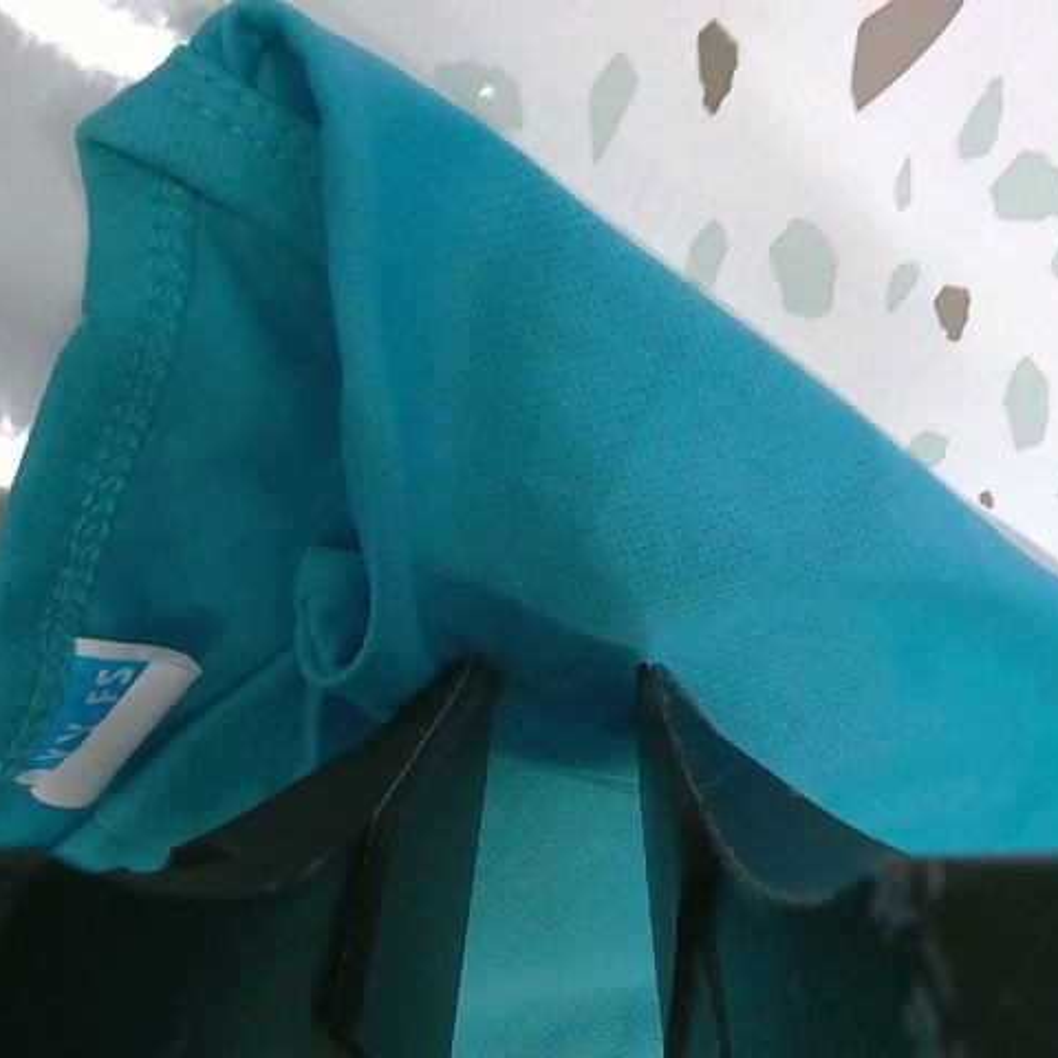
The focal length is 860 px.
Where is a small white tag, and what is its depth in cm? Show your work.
Pixel: (124, 684)
Endpoints: (30, 788), (146, 647)
Size in the image = sqrt((146 - 30)**2 + (788 - 647)**2) = 183 px
True size ~ 2.6 cm
Distance = focal length * true size / size in the image = 860 * 2.6 / 183 = 12.2 cm
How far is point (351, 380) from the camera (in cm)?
12.0
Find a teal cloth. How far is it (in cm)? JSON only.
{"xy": [384, 419], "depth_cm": 12.3}
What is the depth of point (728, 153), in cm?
13.9
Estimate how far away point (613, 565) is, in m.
0.141
